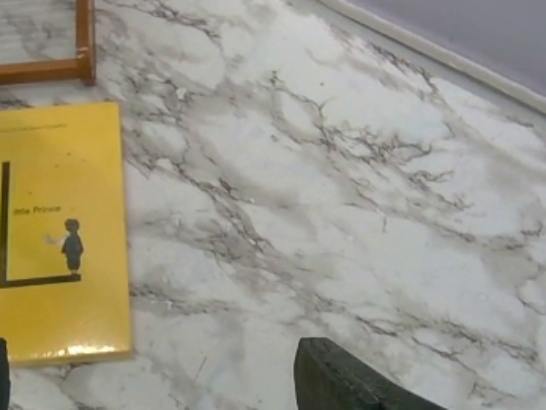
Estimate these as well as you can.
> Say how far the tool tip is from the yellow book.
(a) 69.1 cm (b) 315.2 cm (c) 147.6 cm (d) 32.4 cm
d
